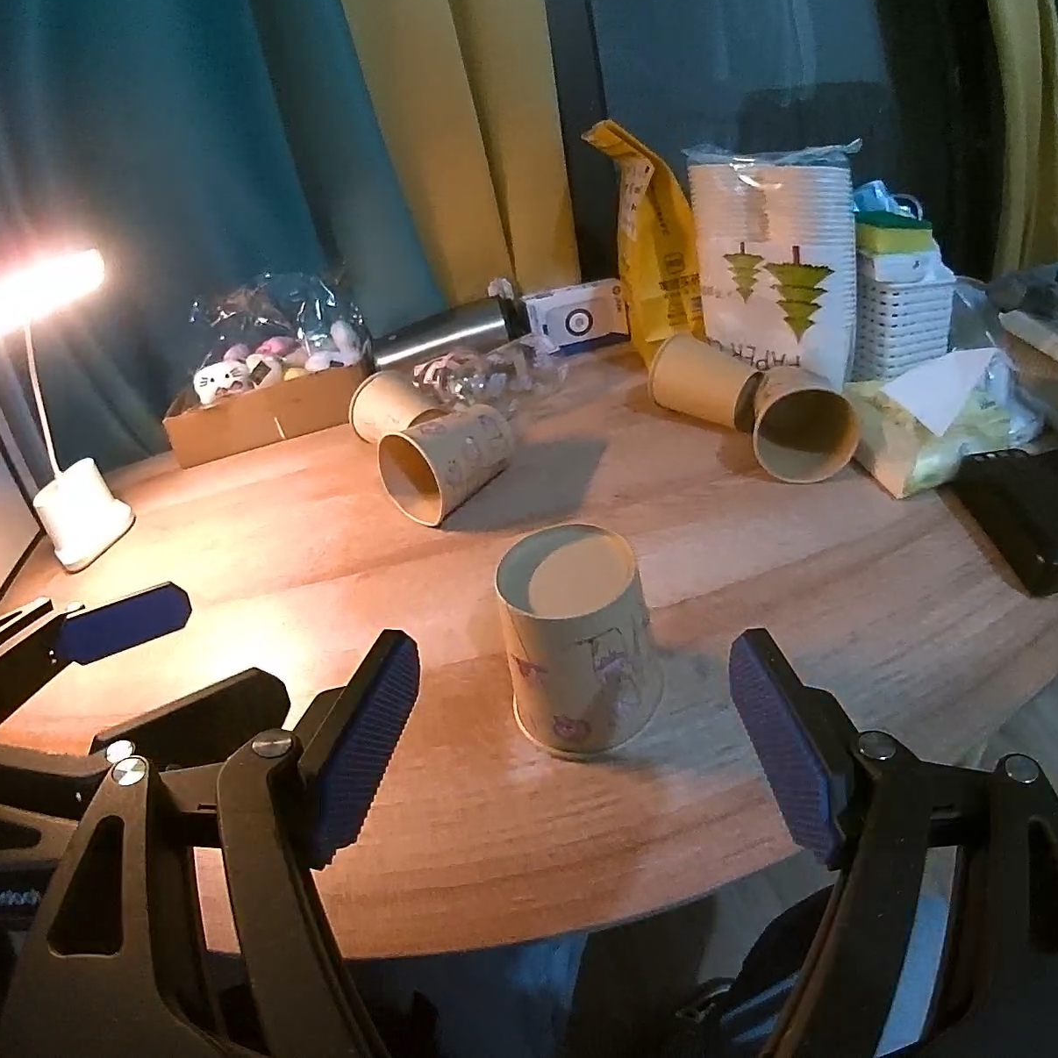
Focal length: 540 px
<question>Where the tan paper cup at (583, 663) is the reference, is the cardboard box at (316, 402) right or left of it in the photo?
Options: right | left</question>
<answer>left</answer>
<question>In the picture, is the yellow bag at (657, 252) further left or further right than the cardboard box at (316, 402)?
Options: left | right</question>
<answer>right</answer>
<question>Is the 2.5 centimeters opening of the gripper too small for the tan paper cup?
Options: Yes | No</question>
<answer>Yes</answer>
<question>To drag the tan paper cup across to the yellow bag at (657, 252), does it go up or down in the image?
Options: up | down</question>
<answer>up</answer>
<question>If the tan paper cup were pushed to the yellow bag at (657, 252), would it move closer to the viewer or farther from the viewer?
Options: closer | farther</question>
<answer>farther</answer>
